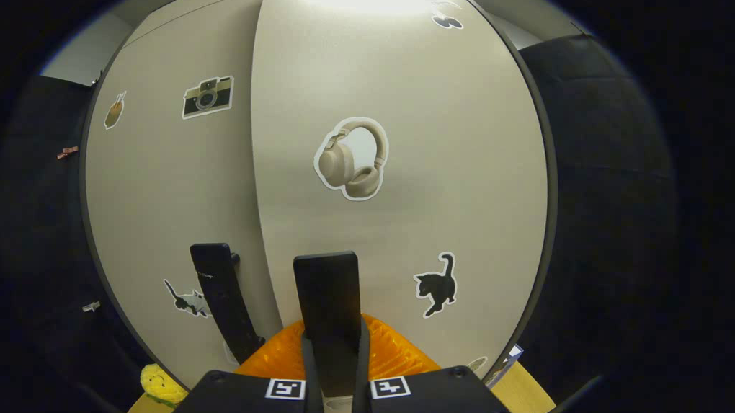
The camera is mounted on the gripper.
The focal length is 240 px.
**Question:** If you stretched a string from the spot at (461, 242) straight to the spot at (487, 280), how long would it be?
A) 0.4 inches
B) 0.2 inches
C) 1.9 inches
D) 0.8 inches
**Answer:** C

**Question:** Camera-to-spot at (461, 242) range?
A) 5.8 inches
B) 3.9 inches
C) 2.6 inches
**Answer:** A

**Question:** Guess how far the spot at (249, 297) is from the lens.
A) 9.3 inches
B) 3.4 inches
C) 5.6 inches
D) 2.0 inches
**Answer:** C

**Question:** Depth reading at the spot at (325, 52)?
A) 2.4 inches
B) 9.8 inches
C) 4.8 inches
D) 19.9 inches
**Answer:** C

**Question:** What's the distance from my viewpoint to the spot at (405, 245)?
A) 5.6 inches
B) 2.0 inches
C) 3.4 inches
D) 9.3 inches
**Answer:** A

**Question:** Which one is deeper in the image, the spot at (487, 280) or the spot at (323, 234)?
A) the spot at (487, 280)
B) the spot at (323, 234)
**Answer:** A

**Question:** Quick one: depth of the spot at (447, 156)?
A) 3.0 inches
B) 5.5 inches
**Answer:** B

